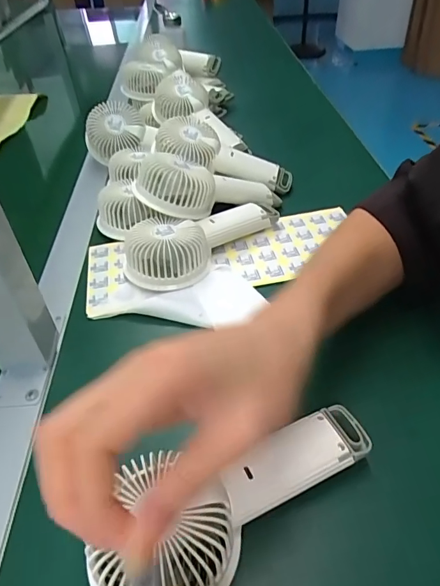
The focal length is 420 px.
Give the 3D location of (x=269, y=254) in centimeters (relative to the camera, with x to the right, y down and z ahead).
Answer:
(5.5, -4.3, 45.7)

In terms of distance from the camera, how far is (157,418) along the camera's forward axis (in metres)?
0.171

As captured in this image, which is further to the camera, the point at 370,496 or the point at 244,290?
the point at 244,290

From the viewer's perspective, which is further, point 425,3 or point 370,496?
point 425,3

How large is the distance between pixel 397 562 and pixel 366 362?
14.3 centimetres

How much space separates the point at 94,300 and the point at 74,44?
1866mm

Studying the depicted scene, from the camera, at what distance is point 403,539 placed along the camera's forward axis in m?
0.295

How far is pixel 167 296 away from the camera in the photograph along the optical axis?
1.323 feet

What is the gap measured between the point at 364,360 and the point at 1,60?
1511 mm

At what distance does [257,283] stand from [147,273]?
4.35 inches

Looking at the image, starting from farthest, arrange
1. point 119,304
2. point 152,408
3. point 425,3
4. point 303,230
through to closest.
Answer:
1. point 425,3
2. point 303,230
3. point 119,304
4. point 152,408

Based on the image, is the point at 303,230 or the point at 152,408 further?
the point at 303,230

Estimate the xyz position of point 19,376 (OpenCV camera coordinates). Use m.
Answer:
(-0.169, 0.070, 0.357)

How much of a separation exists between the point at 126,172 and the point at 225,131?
0.175 meters

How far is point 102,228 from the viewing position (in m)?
0.489

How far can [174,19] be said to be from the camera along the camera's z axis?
2.906ft

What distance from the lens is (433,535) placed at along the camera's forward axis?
290 millimetres

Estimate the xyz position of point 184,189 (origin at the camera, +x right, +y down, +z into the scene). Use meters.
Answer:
(-0.037, -0.107, 0.434)

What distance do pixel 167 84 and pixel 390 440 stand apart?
57.8cm

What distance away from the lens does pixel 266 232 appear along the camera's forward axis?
48.2cm

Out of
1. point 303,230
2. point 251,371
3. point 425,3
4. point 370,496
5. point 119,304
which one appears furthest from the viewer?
point 425,3

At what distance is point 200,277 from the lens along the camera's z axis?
1.384 ft

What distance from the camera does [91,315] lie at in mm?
399
